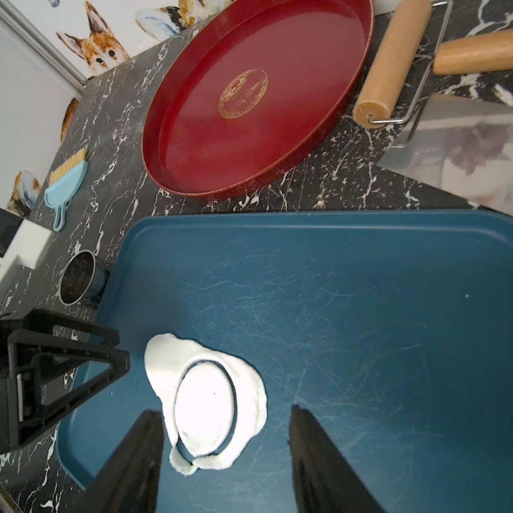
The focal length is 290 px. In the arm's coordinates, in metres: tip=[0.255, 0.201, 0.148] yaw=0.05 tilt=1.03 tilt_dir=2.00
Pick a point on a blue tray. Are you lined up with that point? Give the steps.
Blue tray: at (388, 316)
Where the gripper would land if it went straight down: (325, 419)
Gap right in the image ≈ 0.051 m
Gap up in the image ≈ 0.059 m
Image right, in the arm's axes = (cos(yaw), sin(yaw)) = (cos(0.05), sin(0.05)) = (0.999, 0.050)
Image up, in the arm's axes = (-sin(yaw), cos(yaw)) = (-0.050, 0.999)
Move = gap right × image right + gap up × image up = 0.051 × (0.999, 0.050) + 0.059 × (-0.050, 0.999) = (0.048, 0.061) m
Goal = tip + move = (0.255, 0.201) + (0.048, 0.061) = (0.303, 0.262) m
Length of the move = √(0.048² + 0.061²) = 0.078 m
Lined up (within 0.02 m)? 0.078 ≥ 0.02, so no
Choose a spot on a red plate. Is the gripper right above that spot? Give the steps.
Red plate: at (254, 95)
Where the gripper would land if it went straight down: (325, 419)
Gap right in the image ≈ -0.039 m
Gap up in the image ≈ 0.331 m
Image right, in the arm's axes = (cos(yaw), sin(yaw)) = (cos(0.05), sin(0.05)) = (0.999, 0.050)
Image up, in the arm's axes = (-sin(yaw), cos(yaw)) = (-0.050, 0.999)
Move = gap right × image right + gap up × image up = -0.039 × (0.999, 0.050) + 0.331 × (-0.050, 0.999) = (-0.056, 0.329) m
Goal = tip + move = (0.255, 0.201) + (-0.056, 0.329) = (0.199, 0.530) m
Length of the move = √((-0.056)² + 0.329²) = 0.334 m
Lined up (within 0.02 m)? 0.334 ≥ 0.02, so no
